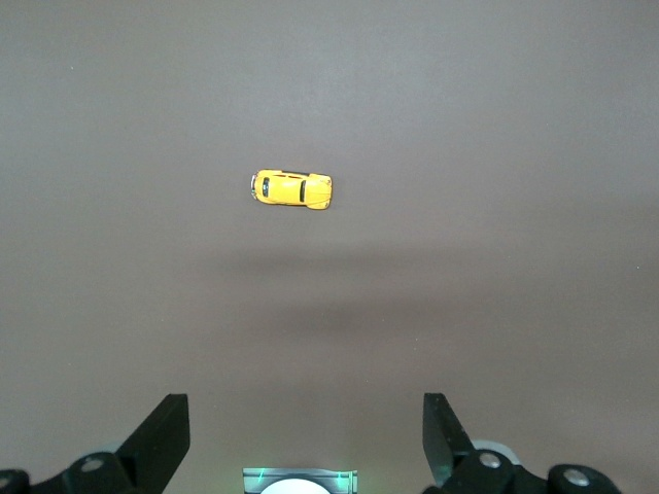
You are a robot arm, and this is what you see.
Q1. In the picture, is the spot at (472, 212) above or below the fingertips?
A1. Above.

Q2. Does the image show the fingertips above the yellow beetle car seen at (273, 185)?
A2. No.

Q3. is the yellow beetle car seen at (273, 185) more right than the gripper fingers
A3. No.

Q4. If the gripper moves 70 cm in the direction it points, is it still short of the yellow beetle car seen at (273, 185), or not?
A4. No.

